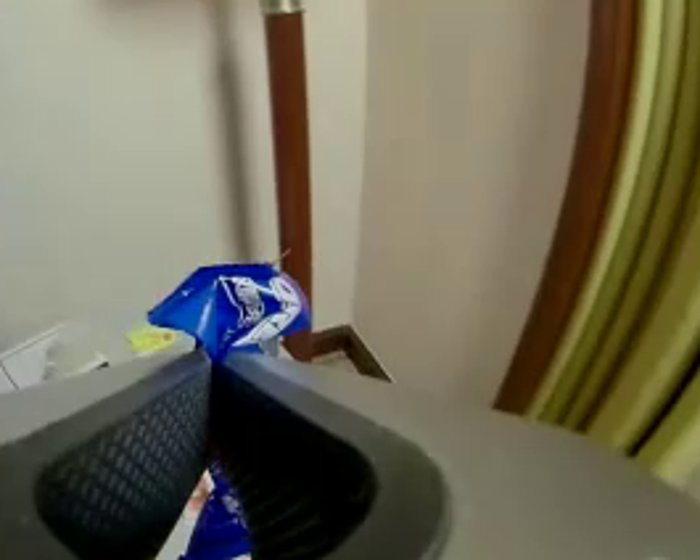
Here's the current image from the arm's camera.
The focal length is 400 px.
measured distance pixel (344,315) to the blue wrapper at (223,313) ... 119.4 cm
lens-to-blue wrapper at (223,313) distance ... 11.0 cm
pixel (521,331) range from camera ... 70.0 cm
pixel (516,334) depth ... 73.4 cm
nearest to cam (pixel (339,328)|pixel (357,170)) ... Pixel (357,170)
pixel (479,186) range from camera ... 71.5 cm
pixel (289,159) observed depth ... 59.3 cm
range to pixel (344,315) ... 129.9 cm
